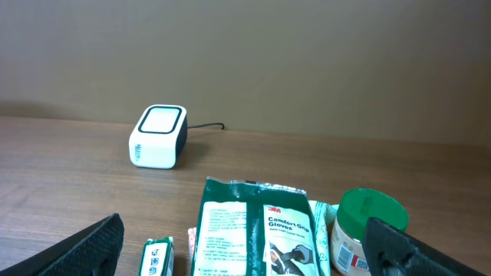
Do I correct left or right to get aligned with the packet near (256, 231)?
Answer:
right
Say the depth of the packet near (256, 231). [centimetres] Number only.
Answer:
26.6
